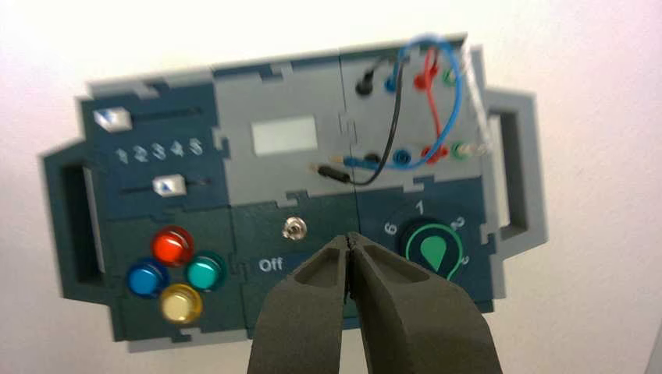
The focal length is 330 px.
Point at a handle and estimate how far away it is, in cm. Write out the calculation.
Pixel: (81, 276)
Edges: (65, 149), (85, 300)
Size in pixels = sqrt((85 - 65)^2 + (300 - 149)^2) = 152 px
Physical size: about 12.2 cm
Distance from the camera = focal length * physical size / size in pixels = 330 * 12.2 / 152 = 26.5 cm
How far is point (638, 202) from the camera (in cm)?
33.7
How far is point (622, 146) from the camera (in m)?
0.335
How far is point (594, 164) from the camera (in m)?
0.336
